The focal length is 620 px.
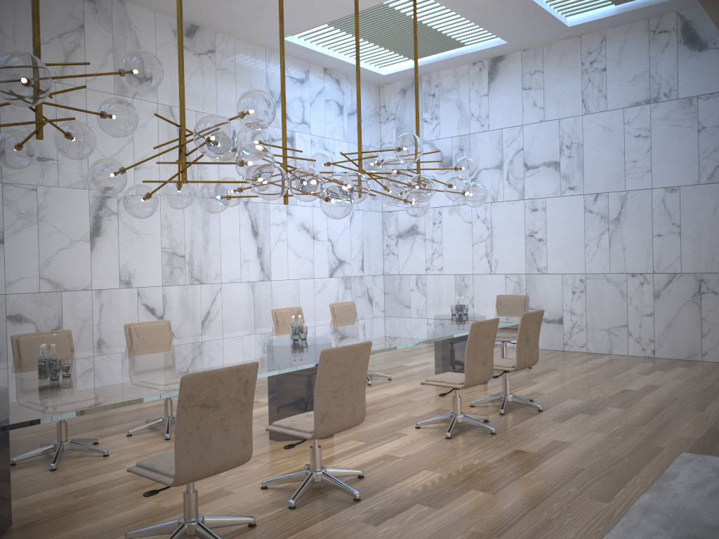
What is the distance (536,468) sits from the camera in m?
4.50

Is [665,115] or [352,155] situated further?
[352,155]

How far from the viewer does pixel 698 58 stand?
28.7ft

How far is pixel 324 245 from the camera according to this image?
1104 centimetres

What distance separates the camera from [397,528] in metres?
3.54

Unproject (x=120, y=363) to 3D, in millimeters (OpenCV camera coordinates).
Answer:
(-1704, 673, 4438)

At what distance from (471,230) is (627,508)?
25.2ft

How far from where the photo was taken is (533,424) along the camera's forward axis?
569 centimetres

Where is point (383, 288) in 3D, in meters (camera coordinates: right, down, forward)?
(0.48, 0.38, 12.38)

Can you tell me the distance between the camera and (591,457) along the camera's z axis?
4701 millimetres

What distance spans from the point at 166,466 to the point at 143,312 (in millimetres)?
5338

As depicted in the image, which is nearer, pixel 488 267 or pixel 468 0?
pixel 468 0

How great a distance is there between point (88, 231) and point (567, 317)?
23.6 ft

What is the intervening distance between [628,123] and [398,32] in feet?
12.4

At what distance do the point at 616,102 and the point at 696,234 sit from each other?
2328 mm

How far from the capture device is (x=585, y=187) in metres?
9.80

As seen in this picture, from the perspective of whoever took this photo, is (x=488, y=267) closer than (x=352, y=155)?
Yes

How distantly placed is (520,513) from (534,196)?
24.3 ft

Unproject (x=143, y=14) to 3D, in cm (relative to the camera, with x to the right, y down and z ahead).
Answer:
(-289, -342, 834)

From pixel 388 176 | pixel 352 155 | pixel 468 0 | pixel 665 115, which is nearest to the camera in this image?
pixel 388 176

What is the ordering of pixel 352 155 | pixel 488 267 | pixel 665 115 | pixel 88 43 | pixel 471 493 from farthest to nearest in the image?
pixel 352 155 > pixel 488 267 > pixel 665 115 > pixel 88 43 > pixel 471 493

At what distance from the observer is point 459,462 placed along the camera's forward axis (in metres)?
4.66

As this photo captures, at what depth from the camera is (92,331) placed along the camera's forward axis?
7.75m
